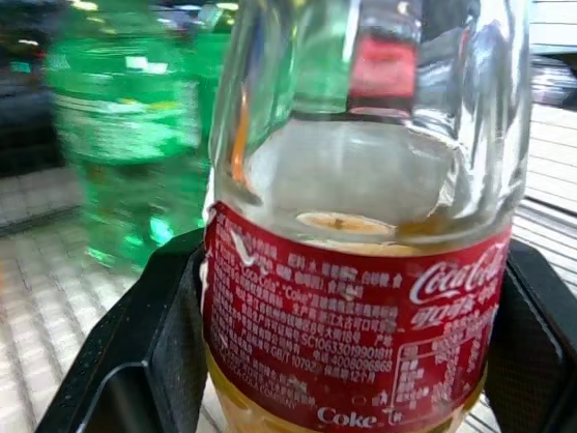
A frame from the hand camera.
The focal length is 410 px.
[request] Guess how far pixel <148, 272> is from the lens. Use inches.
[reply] 2.9 inches
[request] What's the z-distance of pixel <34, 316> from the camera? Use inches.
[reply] 7.7 inches
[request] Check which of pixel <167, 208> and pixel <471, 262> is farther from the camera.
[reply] pixel <167, 208>
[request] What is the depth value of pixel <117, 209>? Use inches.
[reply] 7.6 inches
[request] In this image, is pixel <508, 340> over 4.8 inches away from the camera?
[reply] no
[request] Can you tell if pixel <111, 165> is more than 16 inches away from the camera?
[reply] no
